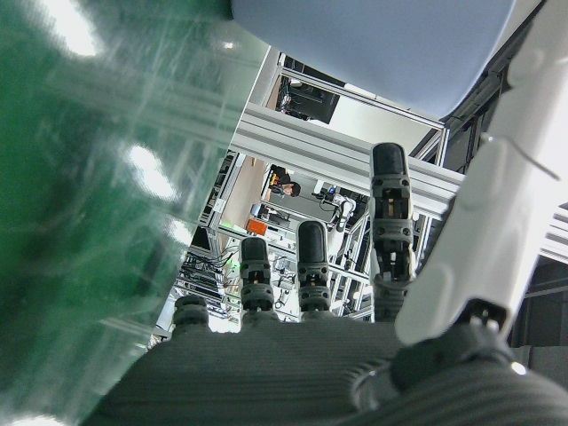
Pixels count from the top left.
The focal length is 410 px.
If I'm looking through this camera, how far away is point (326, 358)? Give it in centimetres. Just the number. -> 9.1
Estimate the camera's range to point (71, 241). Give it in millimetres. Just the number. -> 113
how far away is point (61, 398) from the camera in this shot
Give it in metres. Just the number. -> 0.147
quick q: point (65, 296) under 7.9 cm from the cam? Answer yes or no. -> No.
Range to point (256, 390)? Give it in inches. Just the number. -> 3.3
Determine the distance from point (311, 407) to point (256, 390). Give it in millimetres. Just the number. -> 12
